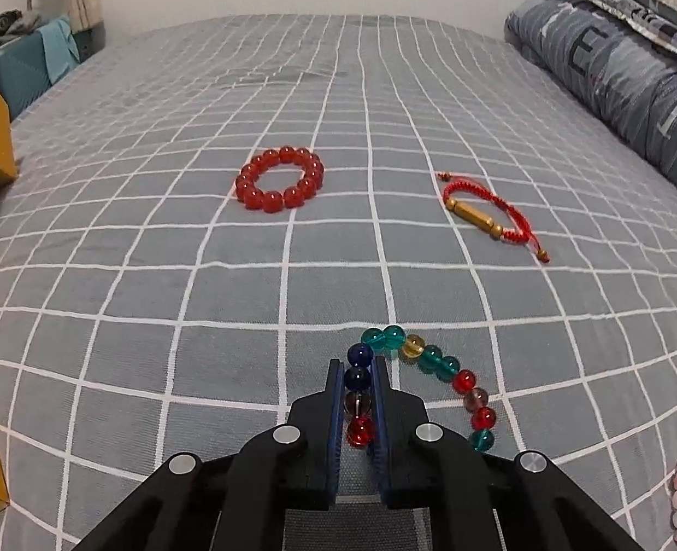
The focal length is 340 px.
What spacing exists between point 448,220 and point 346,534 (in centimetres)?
18.2

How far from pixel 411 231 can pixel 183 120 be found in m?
0.311

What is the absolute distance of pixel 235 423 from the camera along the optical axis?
0.117 meters

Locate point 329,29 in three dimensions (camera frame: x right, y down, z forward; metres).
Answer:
(-0.033, -0.671, 0.738)

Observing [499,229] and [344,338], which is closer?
[344,338]

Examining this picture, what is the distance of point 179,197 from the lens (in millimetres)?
217

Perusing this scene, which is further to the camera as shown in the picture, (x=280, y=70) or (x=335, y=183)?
(x=280, y=70)

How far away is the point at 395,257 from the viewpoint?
0.585 ft

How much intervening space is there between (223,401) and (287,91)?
0.423 metres

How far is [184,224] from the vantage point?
0.643 feet

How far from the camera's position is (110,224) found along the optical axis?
19.4 centimetres

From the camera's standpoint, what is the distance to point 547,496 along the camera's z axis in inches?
1.80

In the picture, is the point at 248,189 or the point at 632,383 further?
the point at 248,189

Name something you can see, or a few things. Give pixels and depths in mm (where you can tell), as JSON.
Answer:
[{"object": "multicoloured bead bracelet", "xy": [445, 370]}, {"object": "red bead bracelet", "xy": [279, 178]}, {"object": "gold tube", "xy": [472, 215], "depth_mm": 202}, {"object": "grey checked bedspread", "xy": [194, 287], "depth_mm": 160}, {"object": "teal bin", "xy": [24, 68]}]

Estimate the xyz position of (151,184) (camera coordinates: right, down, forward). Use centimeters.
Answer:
(-14.8, -7.3, 23.0)

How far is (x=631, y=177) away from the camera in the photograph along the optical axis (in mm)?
332

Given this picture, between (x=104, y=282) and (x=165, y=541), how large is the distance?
0.542 ft

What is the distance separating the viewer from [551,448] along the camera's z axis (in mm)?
108
